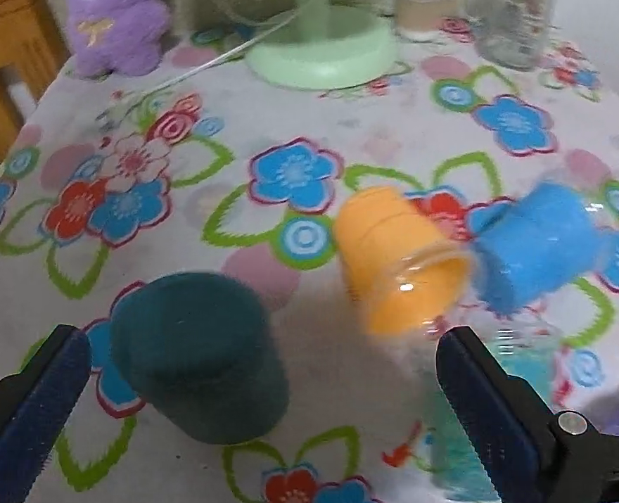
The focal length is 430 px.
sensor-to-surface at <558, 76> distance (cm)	42
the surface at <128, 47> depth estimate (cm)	42
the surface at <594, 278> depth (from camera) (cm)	27
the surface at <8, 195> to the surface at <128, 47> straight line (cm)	22
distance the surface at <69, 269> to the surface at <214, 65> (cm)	29
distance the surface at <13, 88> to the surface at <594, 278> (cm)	80
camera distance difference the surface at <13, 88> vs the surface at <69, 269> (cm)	25
